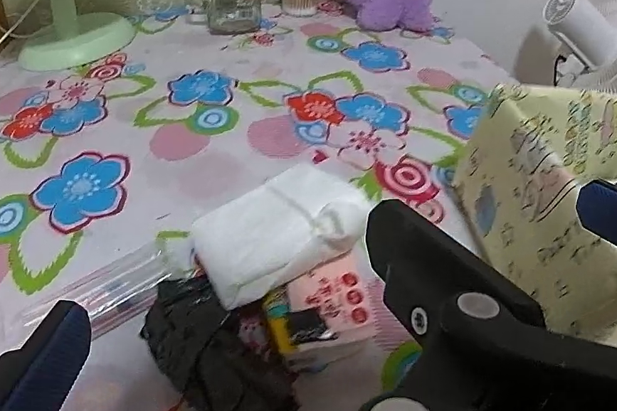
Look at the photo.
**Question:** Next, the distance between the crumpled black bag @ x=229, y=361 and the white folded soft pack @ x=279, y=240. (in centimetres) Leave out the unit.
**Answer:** 6.2

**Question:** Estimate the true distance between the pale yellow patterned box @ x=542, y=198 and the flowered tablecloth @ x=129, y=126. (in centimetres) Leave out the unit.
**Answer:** 34.0

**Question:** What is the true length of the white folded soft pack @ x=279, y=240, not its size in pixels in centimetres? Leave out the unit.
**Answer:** 8.8

